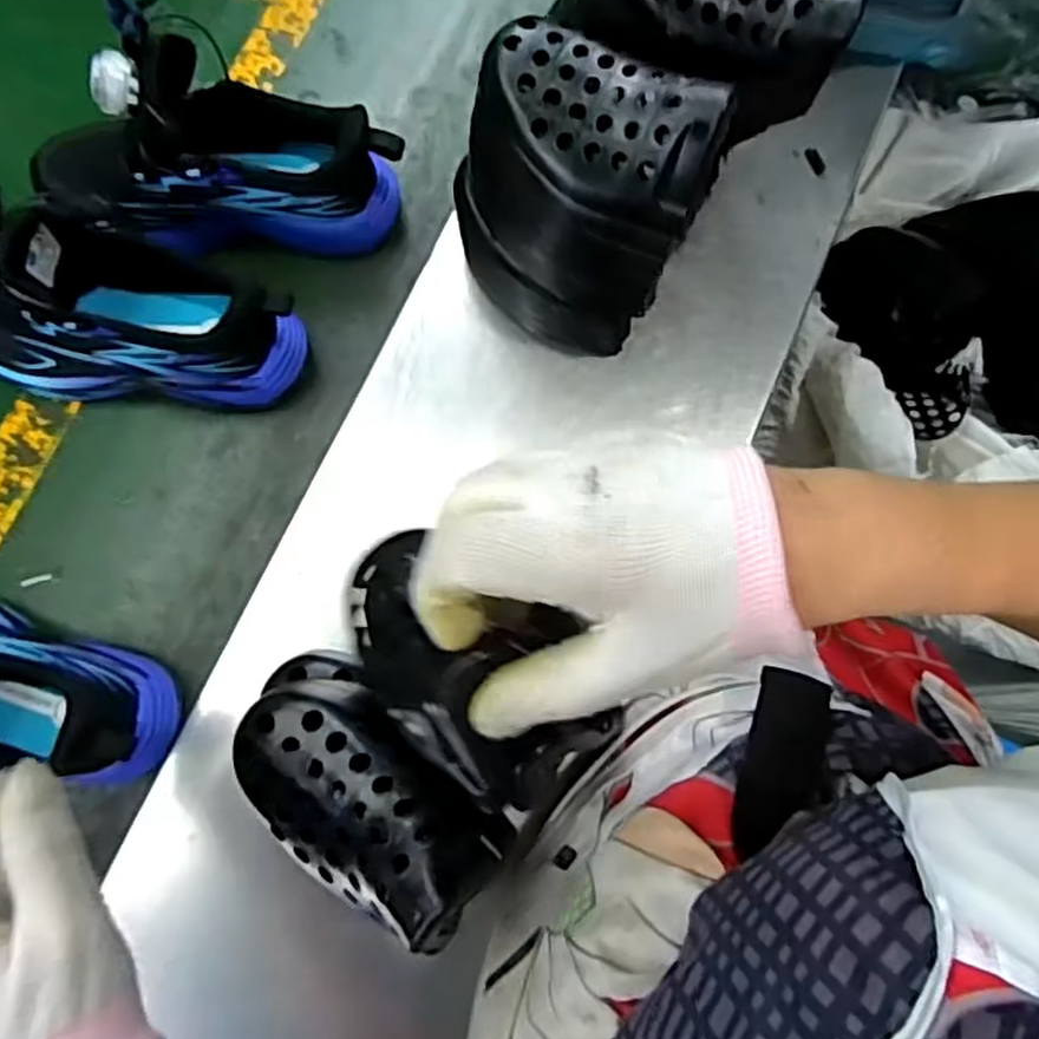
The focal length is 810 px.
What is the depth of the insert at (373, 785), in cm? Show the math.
Edge pixels: (258, 697), (464, 910)
Physical size ≈ 13.0 cm
Apparent size = √((464 - 258)² + (910 - 697)²) = 296 px
Distance = focal length × physical size / apparent size = 810 × 13.0 / 296 = 35.6 cm
